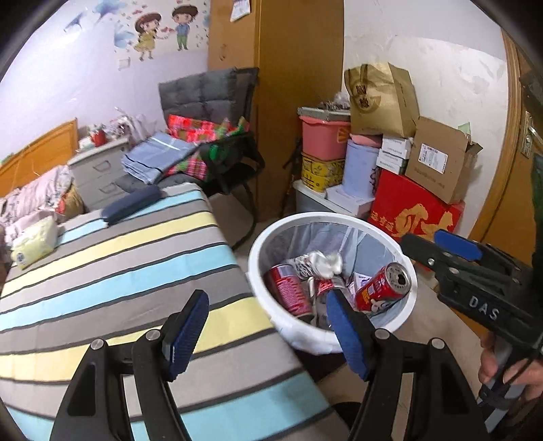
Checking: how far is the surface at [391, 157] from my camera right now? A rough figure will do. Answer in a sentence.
From the lens, the surface at [391, 157] is about 68 cm away.
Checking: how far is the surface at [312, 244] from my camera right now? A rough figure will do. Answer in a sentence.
From the lens, the surface at [312, 244] is about 37 cm away.
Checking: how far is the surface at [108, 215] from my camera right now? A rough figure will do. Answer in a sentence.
From the lens, the surface at [108, 215] is about 32 cm away.
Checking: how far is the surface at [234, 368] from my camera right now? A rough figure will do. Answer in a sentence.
From the lens, the surface at [234, 368] is about 16 cm away.
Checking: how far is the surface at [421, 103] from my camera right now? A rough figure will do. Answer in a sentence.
From the lens, the surface at [421, 103] is about 58 cm away.
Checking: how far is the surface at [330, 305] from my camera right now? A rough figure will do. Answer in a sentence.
From the lens, the surface at [330, 305] is about 11 cm away.
